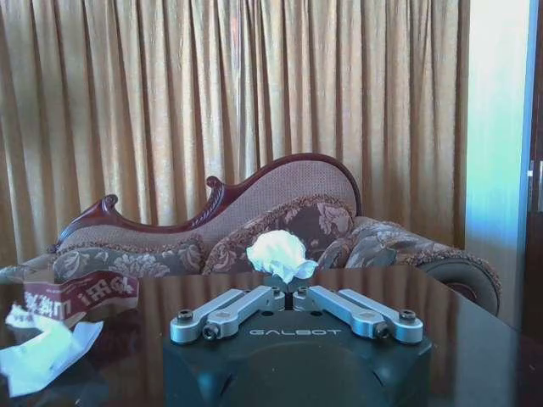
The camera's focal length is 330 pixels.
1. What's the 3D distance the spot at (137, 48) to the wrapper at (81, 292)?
~7 ft
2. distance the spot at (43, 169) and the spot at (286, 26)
~6 ft
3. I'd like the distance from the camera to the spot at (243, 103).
~7 ft
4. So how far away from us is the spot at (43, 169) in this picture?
~7 ft
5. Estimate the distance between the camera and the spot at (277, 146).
~8 ft
